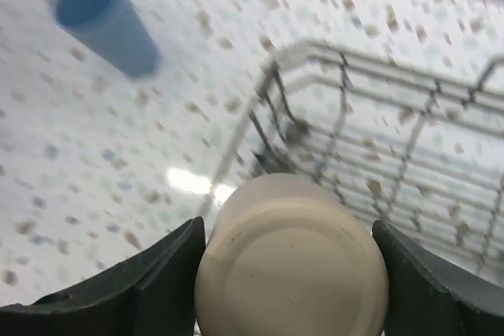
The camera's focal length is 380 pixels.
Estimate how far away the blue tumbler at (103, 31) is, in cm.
44.2
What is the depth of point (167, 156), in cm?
50.8
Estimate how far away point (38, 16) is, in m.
0.60
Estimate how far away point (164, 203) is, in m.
0.49
